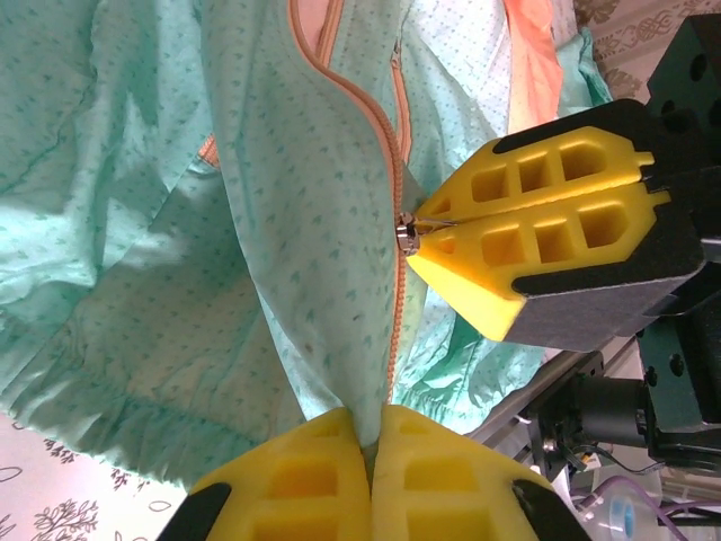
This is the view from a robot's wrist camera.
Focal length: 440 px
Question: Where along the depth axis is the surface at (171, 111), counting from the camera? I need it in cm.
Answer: Around 17.2 cm.

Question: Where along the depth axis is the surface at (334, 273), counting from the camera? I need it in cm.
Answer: Around 9.3 cm.

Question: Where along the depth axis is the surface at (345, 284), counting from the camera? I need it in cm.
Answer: Around 9.1 cm.

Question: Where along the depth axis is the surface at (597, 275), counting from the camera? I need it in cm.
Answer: Around 9.8 cm.

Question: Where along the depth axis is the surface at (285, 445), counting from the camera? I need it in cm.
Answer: Around 7.5 cm.

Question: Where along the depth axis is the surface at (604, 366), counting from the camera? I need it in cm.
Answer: Around 53.3 cm.

